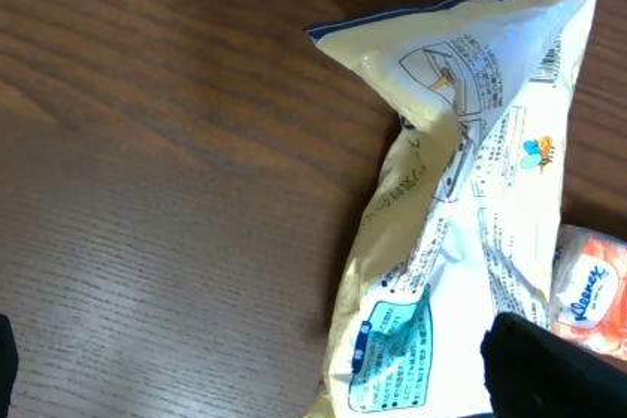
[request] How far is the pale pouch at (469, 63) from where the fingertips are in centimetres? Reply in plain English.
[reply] approx 13 centimeters
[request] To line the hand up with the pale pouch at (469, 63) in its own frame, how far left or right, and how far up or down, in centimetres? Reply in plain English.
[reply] It's 8 centimeters right and 3 centimeters up in the gripper's frame.
